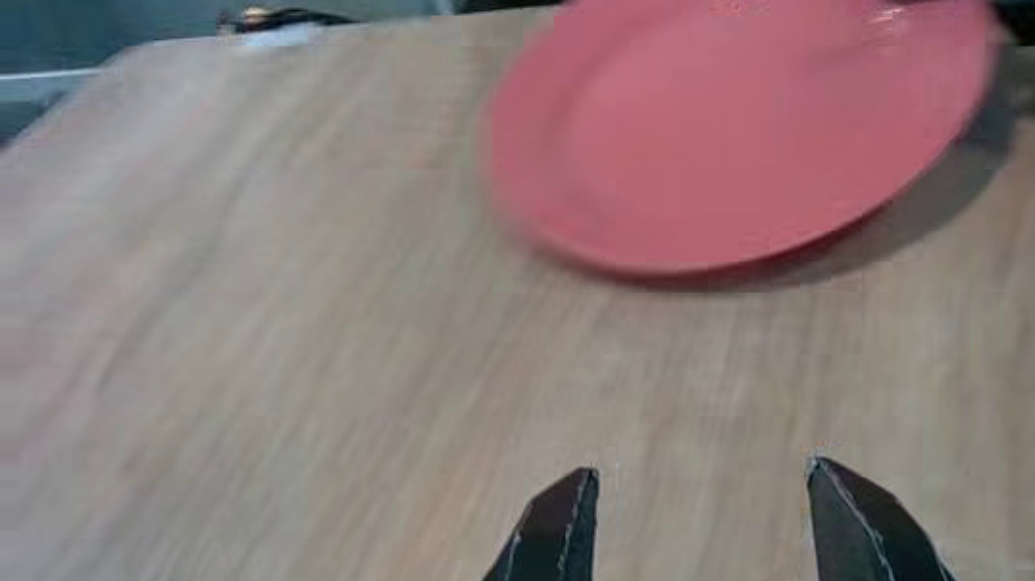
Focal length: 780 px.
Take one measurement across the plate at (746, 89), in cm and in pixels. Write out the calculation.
True span ≈ 21.8 cm
Edges: (489, 175), (987, 9)
Span in pixels = sqrt((987 - 489)^2 + (175 - 9)^2) = 525 px
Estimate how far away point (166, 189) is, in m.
0.46
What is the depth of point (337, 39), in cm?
54.1
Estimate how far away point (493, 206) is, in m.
0.37
